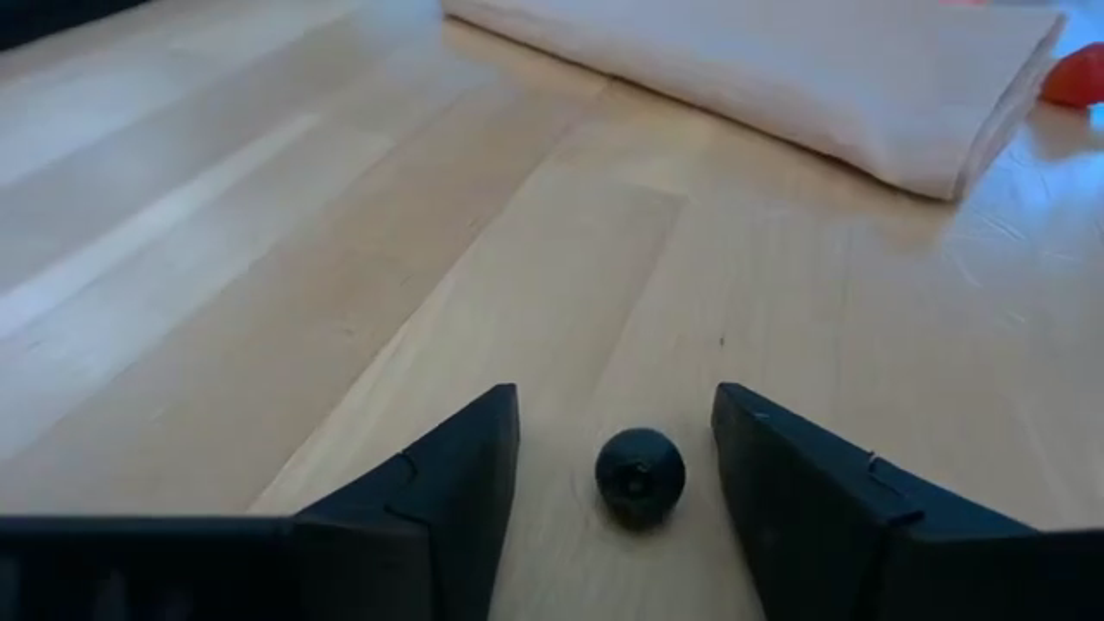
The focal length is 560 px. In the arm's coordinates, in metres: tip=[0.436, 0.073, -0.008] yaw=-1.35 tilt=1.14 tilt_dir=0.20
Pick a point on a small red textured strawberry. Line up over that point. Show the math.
Small red textured strawberry: at (1075, 80)
Going straight down, the gripper lands at: (607, 420)
Offset right in the image ≈ 0.180 m
Offset up in the image ≈ 0.140 m
Image right, in the arm's axes = (cos(yaw), sin(yaw)) = (cos(-1.35), sin(-1.35)) = (0.219, -0.976)
Image up, in the arm's axes = (-sin(yaw), cos(yaw)) = (0.976, 0.219)
Move = offset right × image right + offset up × image up = 0.180 × (0.219, -0.976) + 0.140 × (0.976, 0.219) = (0.176, -0.145) m
New position = tip + move = (0.436, 0.073) + (0.176, -0.145) = (0.612, -0.072) m
Length of the move = √(0.176² + (-0.145)²) = 0.228 m
Lined up already (within 0.02 m)? 0.228 ≥ 0.02, so no
